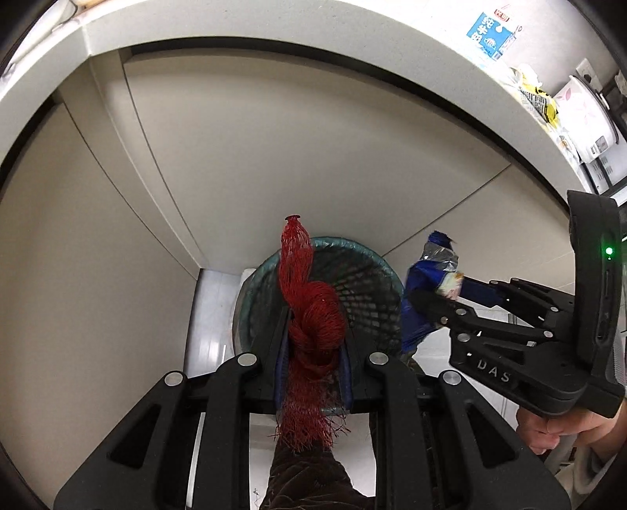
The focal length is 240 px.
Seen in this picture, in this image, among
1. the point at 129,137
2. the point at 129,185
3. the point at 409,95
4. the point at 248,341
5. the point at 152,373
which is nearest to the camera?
the point at 409,95

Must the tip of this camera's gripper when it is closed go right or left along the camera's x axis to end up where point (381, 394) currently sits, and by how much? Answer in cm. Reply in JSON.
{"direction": "right", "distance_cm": 2.2}

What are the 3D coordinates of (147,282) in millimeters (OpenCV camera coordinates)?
(-285, 42, 349)

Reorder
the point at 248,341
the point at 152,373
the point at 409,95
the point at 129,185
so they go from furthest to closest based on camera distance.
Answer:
the point at 152,373
the point at 248,341
the point at 129,185
the point at 409,95

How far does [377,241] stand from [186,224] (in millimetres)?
391

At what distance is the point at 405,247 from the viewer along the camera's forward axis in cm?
44.1

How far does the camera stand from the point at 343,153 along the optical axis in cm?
24.2

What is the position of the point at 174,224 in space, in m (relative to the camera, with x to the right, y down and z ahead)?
(-0.272, -0.067, 0.427)

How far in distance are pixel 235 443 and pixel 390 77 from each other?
0.698 feet

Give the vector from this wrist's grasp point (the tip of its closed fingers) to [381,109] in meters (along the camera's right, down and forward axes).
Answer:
(0.063, -0.165, 0.047)

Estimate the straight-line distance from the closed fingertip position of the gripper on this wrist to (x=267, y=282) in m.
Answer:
0.24

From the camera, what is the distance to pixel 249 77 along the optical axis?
157 mm

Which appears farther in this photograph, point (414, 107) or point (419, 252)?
point (419, 252)

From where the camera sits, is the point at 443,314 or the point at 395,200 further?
the point at 395,200

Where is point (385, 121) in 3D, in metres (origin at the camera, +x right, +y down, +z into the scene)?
(0.069, -0.126, 0.190)

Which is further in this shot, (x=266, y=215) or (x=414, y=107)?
(x=266, y=215)

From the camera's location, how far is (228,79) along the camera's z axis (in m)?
0.16

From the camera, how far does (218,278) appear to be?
76.2 centimetres

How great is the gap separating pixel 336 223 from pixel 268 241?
172mm

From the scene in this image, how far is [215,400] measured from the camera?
0.05m

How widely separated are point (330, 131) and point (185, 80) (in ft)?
0.50

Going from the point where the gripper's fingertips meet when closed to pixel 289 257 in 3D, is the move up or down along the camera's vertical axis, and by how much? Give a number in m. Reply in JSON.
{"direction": "up", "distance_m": 0.035}

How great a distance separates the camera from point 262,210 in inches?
15.18

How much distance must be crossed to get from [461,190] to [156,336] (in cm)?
58.3

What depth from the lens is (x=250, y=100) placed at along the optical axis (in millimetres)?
182

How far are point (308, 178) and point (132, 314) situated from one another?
34.2cm

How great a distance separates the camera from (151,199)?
31.5cm
